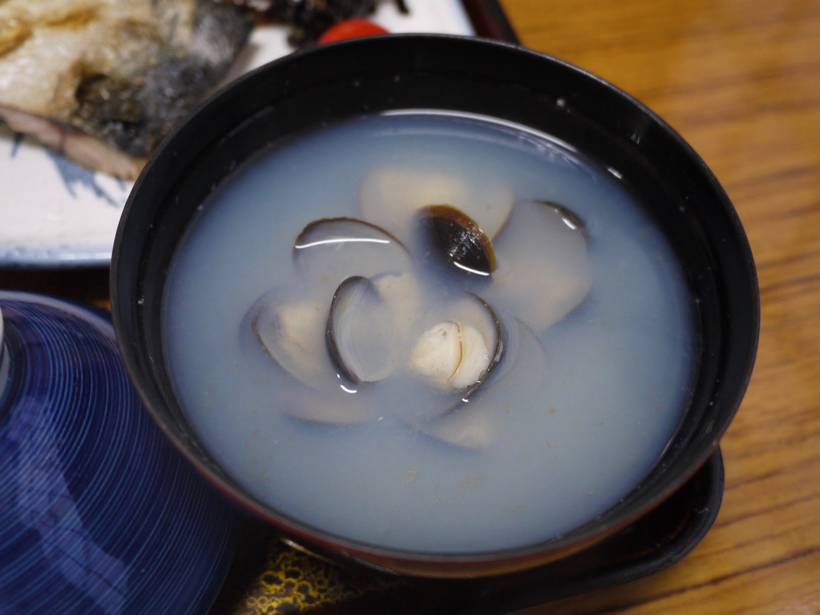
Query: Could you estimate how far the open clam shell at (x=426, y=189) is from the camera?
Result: 218 millimetres
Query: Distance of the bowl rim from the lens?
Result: 157 millimetres
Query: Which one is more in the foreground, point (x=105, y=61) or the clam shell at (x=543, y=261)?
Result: The clam shell at (x=543, y=261)
